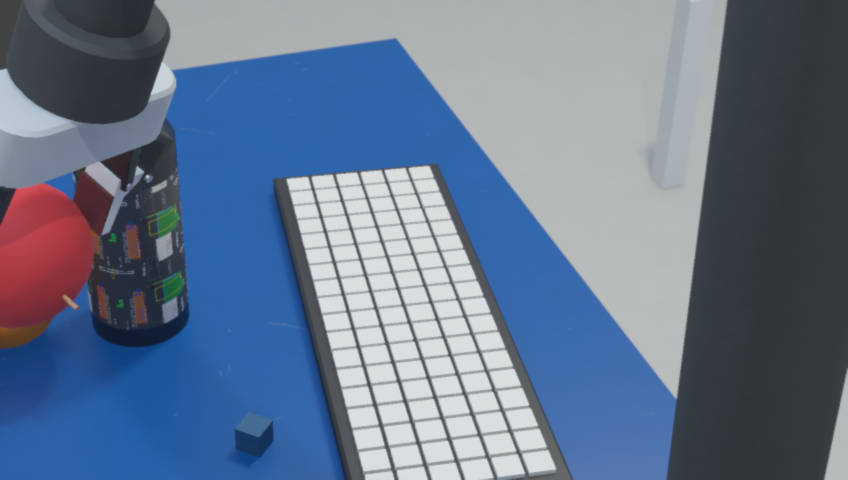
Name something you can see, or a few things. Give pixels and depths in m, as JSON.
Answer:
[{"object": "cube", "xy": [254, 434], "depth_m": 0.845}]

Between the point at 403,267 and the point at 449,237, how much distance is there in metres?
0.05

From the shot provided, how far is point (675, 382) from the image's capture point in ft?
7.12

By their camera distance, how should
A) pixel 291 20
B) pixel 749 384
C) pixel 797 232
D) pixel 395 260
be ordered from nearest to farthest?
1. pixel 797 232
2. pixel 749 384
3. pixel 395 260
4. pixel 291 20

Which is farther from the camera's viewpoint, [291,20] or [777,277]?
[291,20]

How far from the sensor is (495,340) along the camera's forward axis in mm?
925

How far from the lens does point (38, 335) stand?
0.92m

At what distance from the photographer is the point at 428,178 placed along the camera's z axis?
108.5 centimetres

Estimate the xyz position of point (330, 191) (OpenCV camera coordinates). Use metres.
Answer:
(-0.070, -0.037, 1.064)

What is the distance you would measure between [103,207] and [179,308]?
195 millimetres

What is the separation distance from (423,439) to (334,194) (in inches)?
10.75

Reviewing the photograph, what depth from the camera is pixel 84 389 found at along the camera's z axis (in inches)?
35.35

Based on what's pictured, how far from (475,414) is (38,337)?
299mm

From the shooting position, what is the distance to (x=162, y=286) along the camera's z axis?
91.5 centimetres

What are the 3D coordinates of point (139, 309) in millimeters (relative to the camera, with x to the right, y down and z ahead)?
(-185, 45, 916)

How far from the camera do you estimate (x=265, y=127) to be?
1.17 metres

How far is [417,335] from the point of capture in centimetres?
92.6

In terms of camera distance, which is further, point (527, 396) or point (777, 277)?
point (527, 396)
